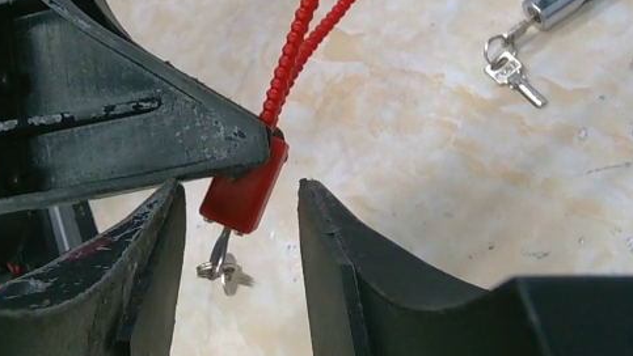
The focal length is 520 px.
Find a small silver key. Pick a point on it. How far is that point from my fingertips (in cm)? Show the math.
Where the fingertips would meet: at (245, 189), depth ≈ 14.9 cm
Small silver key: at (507, 70), depth ≈ 30.0 cm
Ahead = object depth - fingertip depth = 30.0 - 14.9 = 15.1 cm
Right of the fingertips ≈ 15.0 cm
Down from the fingertips ≈ -4.9 cm
Distance = sqrt(ahead^2 + right^2 + down^2) = sqrt(15.1^2 + 15.0^2 + (-4.9)^2) = 21.8 cm
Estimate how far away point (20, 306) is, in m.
0.06
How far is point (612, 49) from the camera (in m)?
0.28
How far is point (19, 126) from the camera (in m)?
0.15
